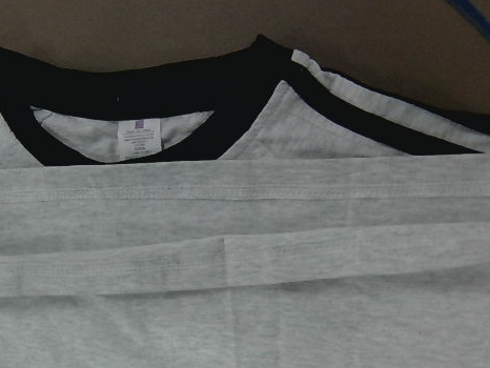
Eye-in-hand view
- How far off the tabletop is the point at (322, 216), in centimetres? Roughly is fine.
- 0 centimeters.
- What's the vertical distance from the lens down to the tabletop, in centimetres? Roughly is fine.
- 27 centimeters.
